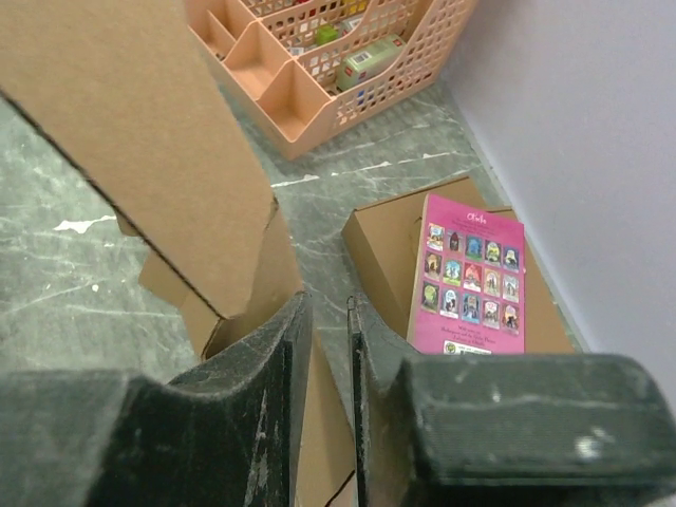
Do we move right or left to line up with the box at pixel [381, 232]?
Right
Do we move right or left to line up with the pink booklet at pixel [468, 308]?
Right
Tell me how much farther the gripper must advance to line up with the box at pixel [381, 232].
About 25.3 centimeters
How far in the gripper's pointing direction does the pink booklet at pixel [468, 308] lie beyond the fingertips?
About 15.1 centimeters
